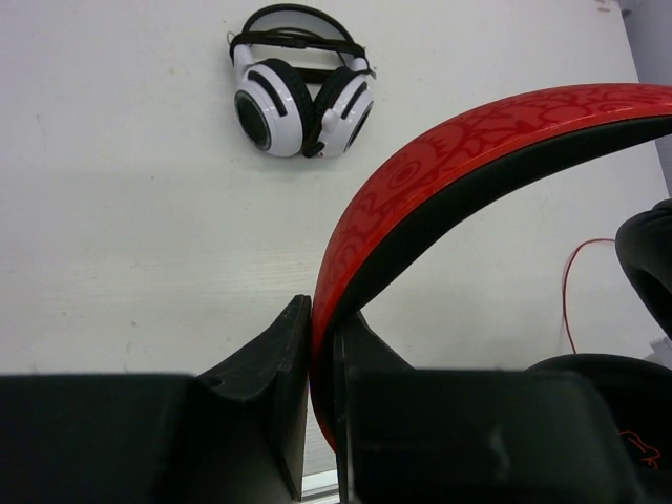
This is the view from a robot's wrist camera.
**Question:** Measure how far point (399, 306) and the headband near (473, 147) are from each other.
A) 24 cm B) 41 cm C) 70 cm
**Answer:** B)

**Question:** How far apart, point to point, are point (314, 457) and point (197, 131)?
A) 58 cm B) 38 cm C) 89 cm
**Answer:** B)

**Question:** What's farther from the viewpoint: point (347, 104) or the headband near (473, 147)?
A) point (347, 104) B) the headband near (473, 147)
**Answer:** A)

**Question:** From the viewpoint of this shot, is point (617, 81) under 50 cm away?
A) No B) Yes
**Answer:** A)

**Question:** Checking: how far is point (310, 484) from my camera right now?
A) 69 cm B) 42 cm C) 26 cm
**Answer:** B)

